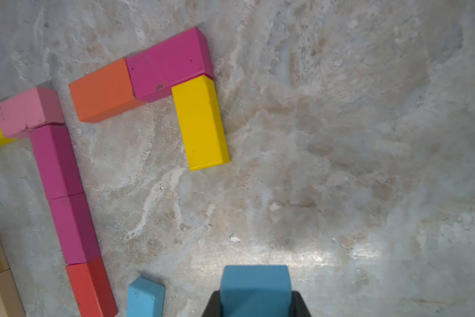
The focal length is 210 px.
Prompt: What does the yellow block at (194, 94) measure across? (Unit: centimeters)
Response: around 3.1 centimeters

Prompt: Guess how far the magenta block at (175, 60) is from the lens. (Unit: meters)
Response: around 0.149 meters

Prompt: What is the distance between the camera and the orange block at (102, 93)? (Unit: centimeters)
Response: around 16.6 centimeters

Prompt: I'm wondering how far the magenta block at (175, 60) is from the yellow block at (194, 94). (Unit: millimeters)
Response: around 26 millimeters

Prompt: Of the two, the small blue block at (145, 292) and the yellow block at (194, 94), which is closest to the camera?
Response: the yellow block

